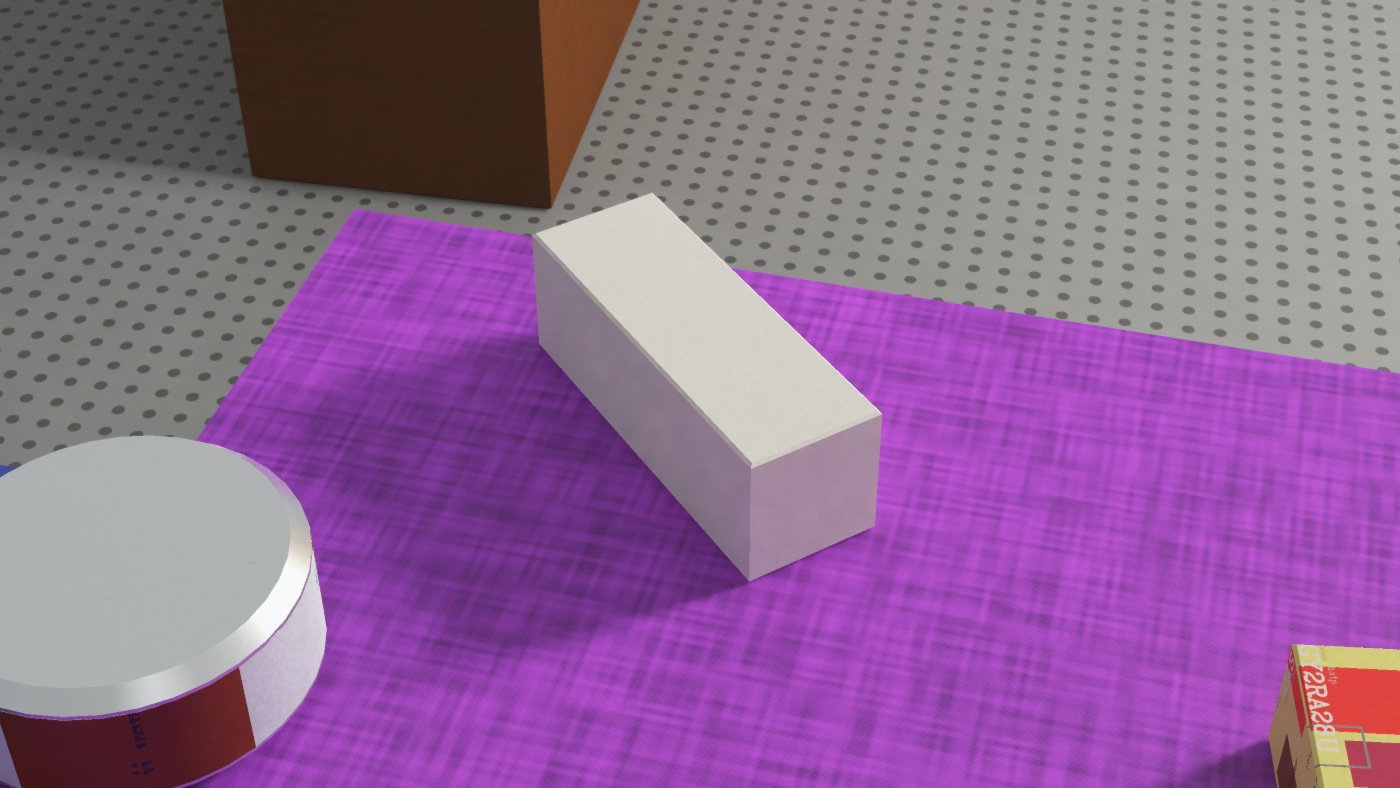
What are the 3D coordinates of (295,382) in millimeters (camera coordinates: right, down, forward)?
(-106, -3, 550)

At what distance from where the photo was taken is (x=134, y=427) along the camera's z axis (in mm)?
1548

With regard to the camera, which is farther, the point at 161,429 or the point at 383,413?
the point at 161,429

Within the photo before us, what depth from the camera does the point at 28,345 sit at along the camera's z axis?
63.88 inches

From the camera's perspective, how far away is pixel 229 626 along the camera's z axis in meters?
0.435

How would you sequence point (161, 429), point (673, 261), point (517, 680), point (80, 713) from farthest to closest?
point (161, 429), point (673, 261), point (517, 680), point (80, 713)

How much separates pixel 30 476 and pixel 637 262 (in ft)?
0.506

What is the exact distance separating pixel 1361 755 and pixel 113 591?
257mm

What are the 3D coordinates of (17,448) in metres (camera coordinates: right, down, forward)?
(-0.497, 0.040, 1.531)

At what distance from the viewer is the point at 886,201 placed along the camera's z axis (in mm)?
1765

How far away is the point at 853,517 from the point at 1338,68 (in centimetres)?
156.0

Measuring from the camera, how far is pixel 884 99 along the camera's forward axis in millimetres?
1887

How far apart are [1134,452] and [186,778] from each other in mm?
242

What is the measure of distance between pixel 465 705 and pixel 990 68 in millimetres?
1540

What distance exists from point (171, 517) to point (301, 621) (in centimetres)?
3.8

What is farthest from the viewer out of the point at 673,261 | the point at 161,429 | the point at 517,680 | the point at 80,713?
the point at 161,429

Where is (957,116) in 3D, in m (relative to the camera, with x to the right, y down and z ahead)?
(0.228, -0.246, 1.865)

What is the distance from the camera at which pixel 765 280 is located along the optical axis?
58.3cm

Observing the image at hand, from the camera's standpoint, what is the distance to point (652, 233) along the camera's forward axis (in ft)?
1.760

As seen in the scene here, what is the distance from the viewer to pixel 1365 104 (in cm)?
187.6

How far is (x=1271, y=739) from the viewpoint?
45.2 cm

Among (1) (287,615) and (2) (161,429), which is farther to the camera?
(2) (161,429)
